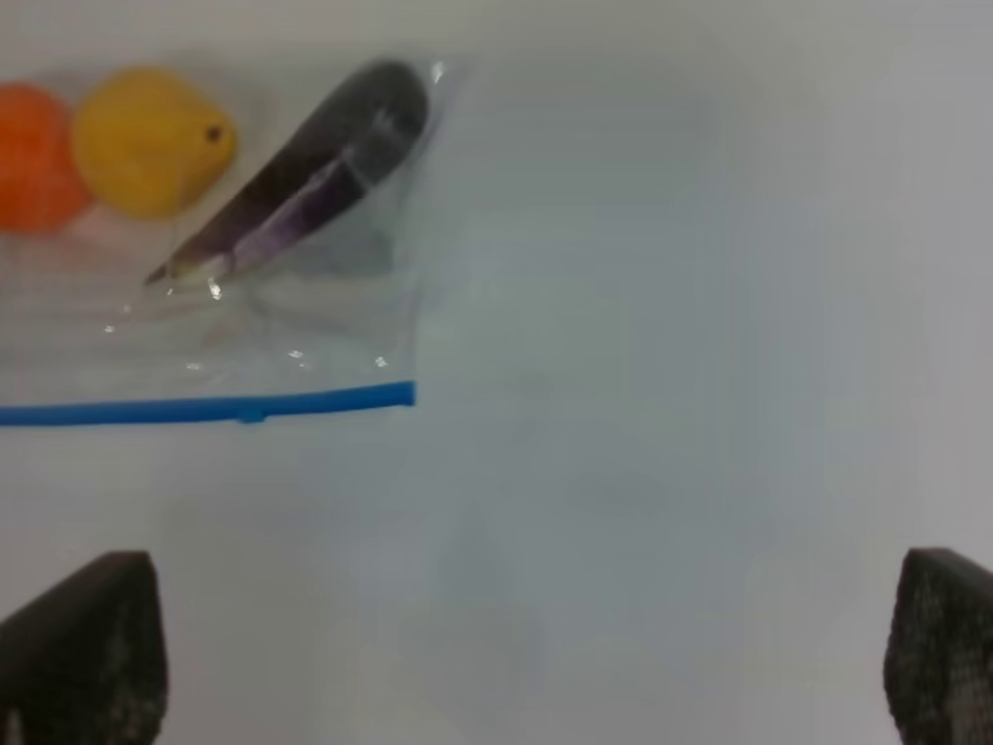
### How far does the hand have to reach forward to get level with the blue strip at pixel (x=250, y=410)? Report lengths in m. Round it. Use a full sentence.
To be level with the blue strip at pixel (x=250, y=410), the gripper must still advance 0.32 m.

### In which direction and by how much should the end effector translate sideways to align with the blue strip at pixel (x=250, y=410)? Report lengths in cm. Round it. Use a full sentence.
Measured left/right from the fingertips, the blue strip at pixel (x=250, y=410) sits 11 cm to the left.

